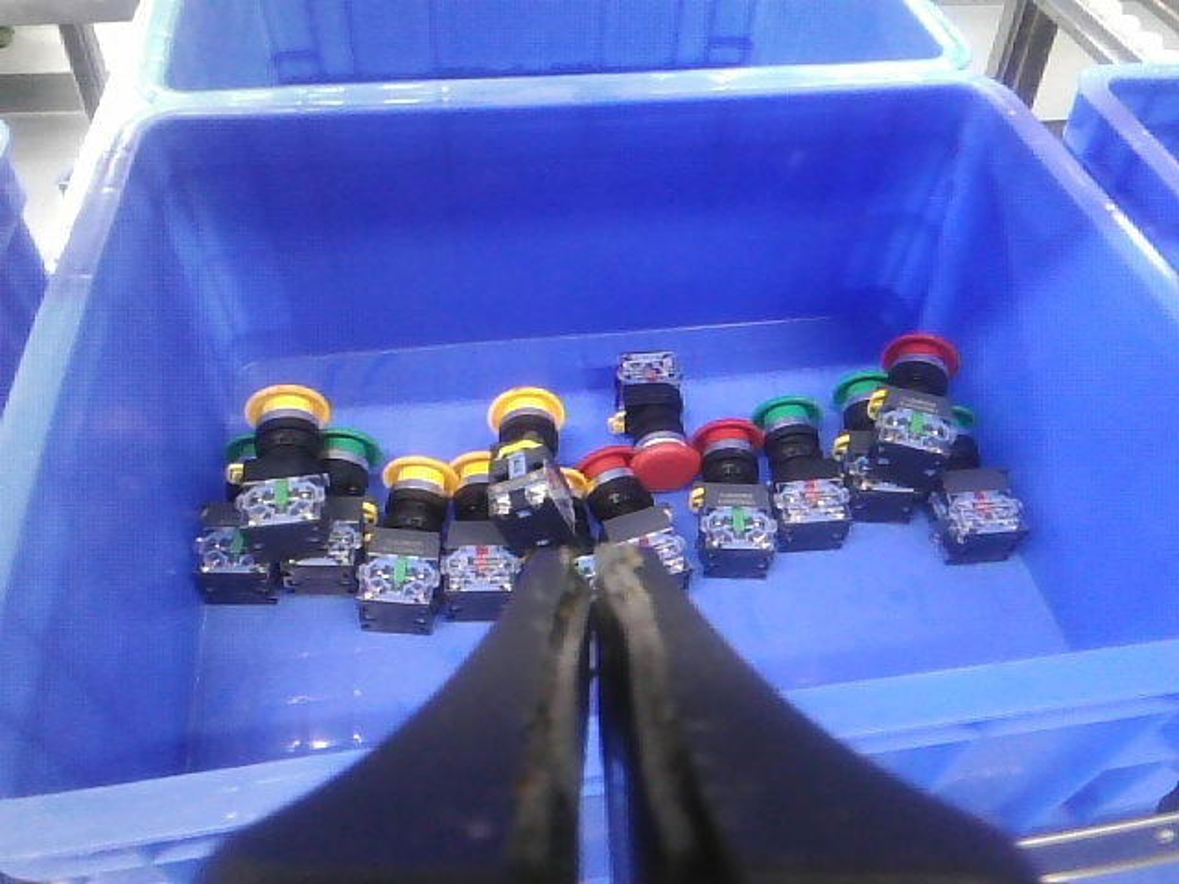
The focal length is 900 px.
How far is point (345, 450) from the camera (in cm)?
44.9
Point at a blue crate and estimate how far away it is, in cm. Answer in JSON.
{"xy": [210, 45], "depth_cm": 53.4}
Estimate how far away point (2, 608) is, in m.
0.25
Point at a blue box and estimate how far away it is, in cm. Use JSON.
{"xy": [23, 271], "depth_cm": 40.5}
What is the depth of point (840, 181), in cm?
49.4
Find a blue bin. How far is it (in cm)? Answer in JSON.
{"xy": [411, 258], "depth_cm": 48.7}
